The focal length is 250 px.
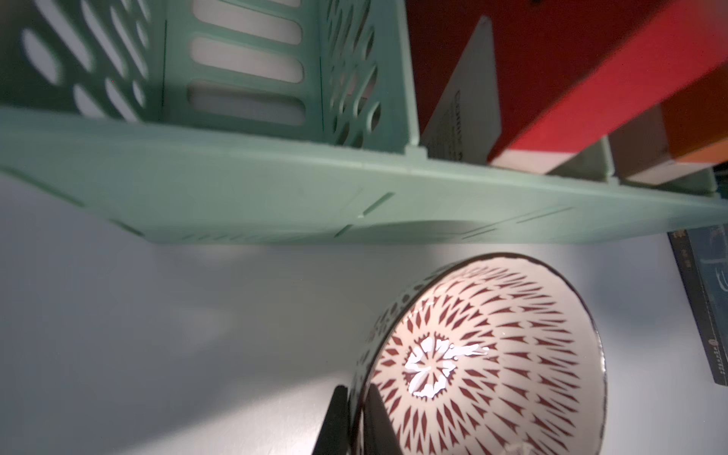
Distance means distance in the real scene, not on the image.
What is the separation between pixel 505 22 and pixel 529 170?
0.122 feet

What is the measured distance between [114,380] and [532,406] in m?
0.186

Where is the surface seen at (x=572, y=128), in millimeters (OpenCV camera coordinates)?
(50, -25, 59)

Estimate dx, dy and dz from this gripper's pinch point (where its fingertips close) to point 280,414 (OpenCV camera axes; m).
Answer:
(-0.036, 0.026, 0.026)

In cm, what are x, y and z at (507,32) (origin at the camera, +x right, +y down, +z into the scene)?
(3.9, -5.1, 6.6)

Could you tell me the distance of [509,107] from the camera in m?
0.065

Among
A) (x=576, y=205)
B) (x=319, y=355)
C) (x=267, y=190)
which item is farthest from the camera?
(x=319, y=355)

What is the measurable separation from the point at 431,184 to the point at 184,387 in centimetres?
12.7

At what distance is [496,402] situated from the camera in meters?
0.131

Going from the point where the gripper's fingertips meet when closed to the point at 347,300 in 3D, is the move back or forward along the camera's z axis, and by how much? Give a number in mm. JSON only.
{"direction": "forward", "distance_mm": 45}

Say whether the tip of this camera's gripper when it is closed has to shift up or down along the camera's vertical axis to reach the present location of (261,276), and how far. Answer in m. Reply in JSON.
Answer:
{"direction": "up", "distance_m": 0.035}

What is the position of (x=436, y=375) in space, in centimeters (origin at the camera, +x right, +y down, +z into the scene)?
(4.2, 6.5, 13.4)

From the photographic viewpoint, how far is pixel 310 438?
0.409 ft

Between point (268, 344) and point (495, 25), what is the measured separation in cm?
14.1

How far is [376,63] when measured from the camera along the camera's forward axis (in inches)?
3.15

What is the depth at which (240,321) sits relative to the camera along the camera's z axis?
12.1 centimetres

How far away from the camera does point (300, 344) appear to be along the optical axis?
0.422ft

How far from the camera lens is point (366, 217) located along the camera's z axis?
0.313ft

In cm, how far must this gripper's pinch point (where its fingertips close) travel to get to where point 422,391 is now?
5.3

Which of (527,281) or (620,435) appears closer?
(527,281)

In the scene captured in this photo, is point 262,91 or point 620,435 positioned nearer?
point 262,91

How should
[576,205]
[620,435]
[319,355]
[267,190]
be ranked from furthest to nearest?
[620,435] > [319,355] > [576,205] > [267,190]

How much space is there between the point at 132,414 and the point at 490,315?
0.543ft

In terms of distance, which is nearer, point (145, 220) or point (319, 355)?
point (145, 220)

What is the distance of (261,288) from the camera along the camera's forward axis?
0.413 feet

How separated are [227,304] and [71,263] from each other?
6.1cm

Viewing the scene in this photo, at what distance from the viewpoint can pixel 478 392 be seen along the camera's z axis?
134mm
